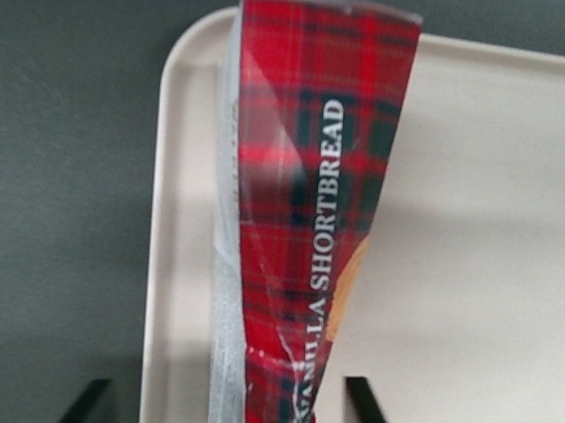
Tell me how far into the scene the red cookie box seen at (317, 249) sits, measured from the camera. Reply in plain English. It's 11.7cm away.
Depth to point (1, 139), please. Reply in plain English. About 19.2cm.
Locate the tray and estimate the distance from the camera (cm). (517, 300), 25.0cm
